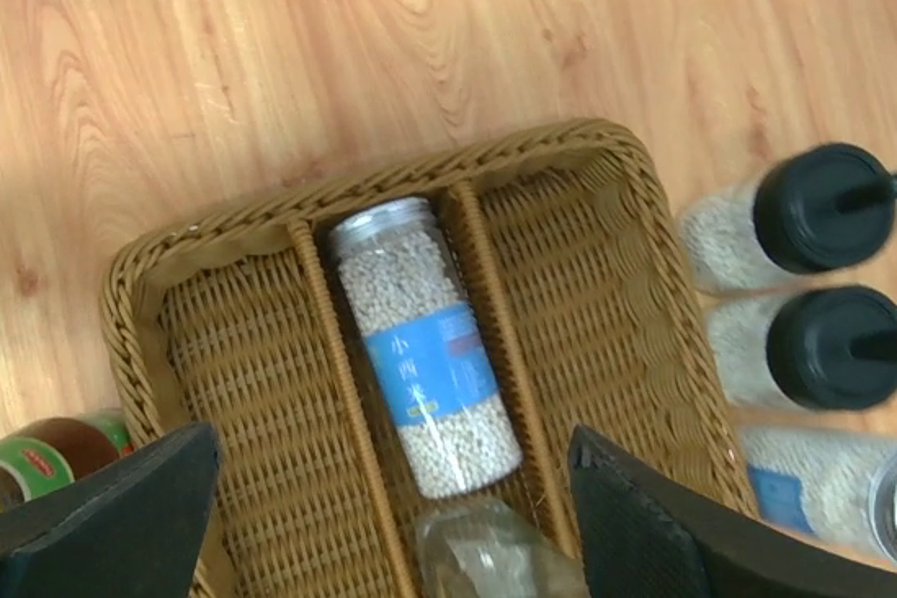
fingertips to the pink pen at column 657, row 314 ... Not visible.
the jar at column 427, row 350 L/R of the gripper ... Right.
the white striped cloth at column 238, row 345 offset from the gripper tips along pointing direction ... Not in view.
